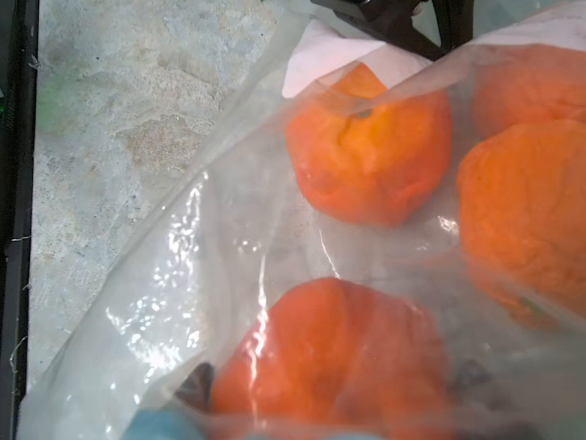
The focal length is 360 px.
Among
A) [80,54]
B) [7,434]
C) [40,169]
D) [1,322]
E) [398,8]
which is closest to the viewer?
[398,8]

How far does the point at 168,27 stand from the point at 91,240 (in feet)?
0.502

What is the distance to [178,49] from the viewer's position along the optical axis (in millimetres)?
255

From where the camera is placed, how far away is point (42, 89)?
26.9cm

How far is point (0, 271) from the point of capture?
22.3cm

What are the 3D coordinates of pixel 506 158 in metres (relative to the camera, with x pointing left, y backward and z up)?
(-0.075, -0.117, 0.020)

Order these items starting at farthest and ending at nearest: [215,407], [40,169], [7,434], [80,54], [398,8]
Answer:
[80,54]
[40,169]
[7,434]
[398,8]
[215,407]

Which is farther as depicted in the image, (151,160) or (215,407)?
(151,160)

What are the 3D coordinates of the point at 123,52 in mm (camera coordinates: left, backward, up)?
(123, -265, 115)

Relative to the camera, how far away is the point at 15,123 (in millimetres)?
259

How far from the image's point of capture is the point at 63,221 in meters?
0.225

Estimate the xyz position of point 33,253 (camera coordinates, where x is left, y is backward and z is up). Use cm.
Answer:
(14.5, -22.2, -1.6)

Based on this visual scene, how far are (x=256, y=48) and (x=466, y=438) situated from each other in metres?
0.230

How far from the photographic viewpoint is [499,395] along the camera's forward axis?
0.420ft

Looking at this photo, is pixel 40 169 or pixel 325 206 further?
pixel 40 169

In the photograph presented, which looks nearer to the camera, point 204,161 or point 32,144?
point 204,161

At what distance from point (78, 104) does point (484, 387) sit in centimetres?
28.2

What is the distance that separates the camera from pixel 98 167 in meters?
0.233

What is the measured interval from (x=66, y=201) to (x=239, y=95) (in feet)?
0.391

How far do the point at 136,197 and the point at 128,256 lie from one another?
34 millimetres

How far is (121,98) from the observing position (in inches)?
9.84

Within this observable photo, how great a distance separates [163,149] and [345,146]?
5.32 inches

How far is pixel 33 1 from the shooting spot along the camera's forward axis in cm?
31.1
